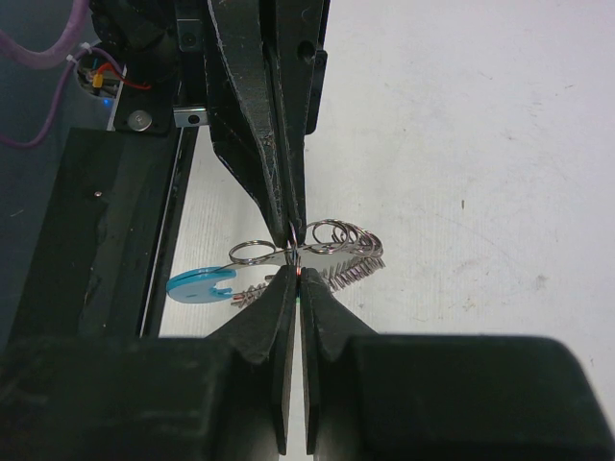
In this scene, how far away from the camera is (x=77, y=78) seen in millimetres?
497

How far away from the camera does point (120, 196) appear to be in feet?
1.493

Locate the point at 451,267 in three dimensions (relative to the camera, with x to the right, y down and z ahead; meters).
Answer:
(0.175, 0.046, 0.453)

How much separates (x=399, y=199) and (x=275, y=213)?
0.342 metres

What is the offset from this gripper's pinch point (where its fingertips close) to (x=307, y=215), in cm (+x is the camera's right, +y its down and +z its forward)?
(0.6, -3.5, 31.3)

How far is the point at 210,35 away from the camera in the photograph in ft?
0.540

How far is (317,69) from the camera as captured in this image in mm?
194

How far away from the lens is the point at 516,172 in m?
0.494

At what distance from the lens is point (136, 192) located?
45.8 centimetres

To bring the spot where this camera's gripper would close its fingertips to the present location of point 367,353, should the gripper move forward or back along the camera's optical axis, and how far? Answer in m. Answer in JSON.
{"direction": "back", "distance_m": 0.114}

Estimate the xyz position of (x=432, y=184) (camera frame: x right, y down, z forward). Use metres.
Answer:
(0.163, -0.057, 0.483)

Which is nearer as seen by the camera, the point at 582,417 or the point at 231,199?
the point at 582,417

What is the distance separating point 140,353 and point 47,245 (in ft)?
1.612

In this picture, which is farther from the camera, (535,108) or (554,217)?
(535,108)

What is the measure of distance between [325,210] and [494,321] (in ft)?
0.776

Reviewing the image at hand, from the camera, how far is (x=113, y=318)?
41.5 centimetres

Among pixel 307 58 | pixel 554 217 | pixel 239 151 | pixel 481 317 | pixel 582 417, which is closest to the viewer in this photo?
pixel 582 417

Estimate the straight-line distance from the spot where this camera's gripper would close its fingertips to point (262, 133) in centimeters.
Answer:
6.1

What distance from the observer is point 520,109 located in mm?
521

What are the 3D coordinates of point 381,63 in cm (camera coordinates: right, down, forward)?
(10.8, -23.4, 53.2)

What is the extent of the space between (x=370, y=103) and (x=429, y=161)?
113 mm

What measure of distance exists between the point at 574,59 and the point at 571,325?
1.275ft

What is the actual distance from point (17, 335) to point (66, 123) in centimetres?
26.2

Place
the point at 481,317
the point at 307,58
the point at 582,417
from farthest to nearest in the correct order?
the point at 481,317 → the point at 307,58 → the point at 582,417

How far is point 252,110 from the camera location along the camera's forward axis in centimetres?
15.4

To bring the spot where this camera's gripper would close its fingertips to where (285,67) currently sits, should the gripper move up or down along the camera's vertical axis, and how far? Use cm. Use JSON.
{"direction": "up", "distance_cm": 8.5}

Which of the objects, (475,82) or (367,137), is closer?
(367,137)
